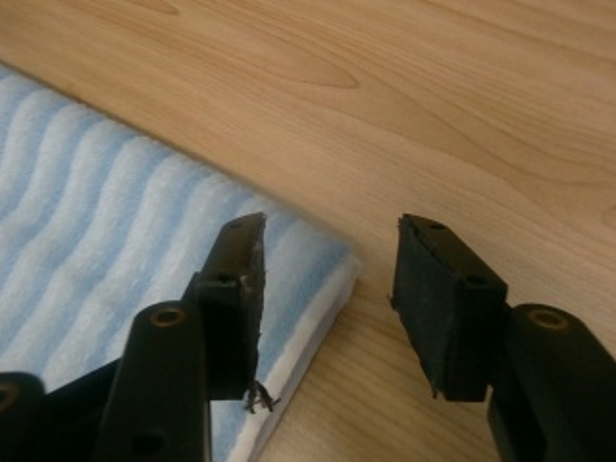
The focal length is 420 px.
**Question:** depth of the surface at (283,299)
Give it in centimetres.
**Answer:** Depth: 11.9 centimetres.

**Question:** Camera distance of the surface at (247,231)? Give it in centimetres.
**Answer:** Its depth is about 9.4 centimetres.

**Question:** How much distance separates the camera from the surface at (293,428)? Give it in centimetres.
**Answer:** I'd estimate 13.7 centimetres.

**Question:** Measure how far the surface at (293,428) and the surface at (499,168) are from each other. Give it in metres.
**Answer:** Roughly 0.116 metres.

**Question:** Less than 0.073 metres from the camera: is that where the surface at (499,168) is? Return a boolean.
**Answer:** False

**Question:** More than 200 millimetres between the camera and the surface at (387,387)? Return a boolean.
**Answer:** False

